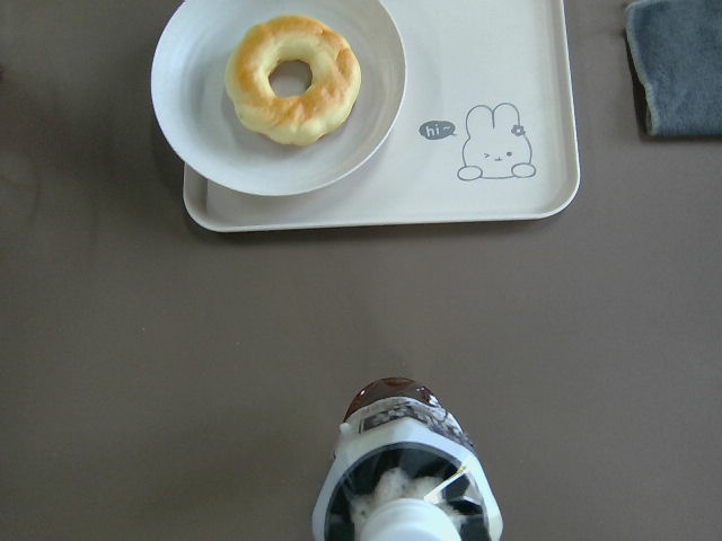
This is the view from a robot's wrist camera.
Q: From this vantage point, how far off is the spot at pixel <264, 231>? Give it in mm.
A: 419
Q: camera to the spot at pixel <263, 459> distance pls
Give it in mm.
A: 387
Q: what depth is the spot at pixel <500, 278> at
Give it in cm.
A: 39.6
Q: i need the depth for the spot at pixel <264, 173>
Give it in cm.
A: 41.6
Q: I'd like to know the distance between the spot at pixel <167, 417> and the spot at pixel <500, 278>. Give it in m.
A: 0.275
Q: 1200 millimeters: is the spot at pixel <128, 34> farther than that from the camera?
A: Nope.
